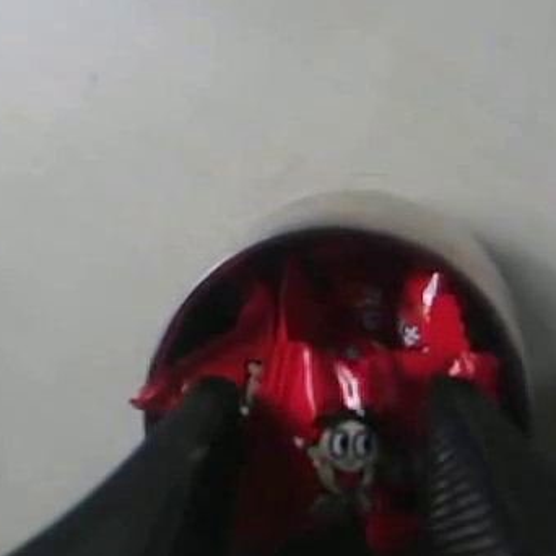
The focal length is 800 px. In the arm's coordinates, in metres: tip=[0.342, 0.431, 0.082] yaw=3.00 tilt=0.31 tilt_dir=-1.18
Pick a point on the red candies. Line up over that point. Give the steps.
Red candies: pixel (340, 451)
Spot straight below the gripper: (340, 415)
Gap right in the picture ≈ 0.001 m
Gap up in the picture ≈ -0.005 m
Picture right, in the arm's axes = (cos(yaw), sin(yaw)) = (cos(3.00), sin(3.00)) = (-0.990, 0.141)
Picture up, in the arm's axes = (-sin(yaw), cos(yaw)) = (-0.141, -0.990)
Move = gap right × picture right + gap up × picture up = 0.001 × (-0.990, 0.141) + (-0.005) × (-0.141, -0.990) = (0.000, 0.005) m
Target = tip + move = (0.342, 0.431) + (0.000, 0.005) = (0.342, 0.436) m
Distance to move = √(0.000² + 0.005²) = 0.005 m
Lined up before the move (within 0.02 m)? 0.005 < 0.02, so yes
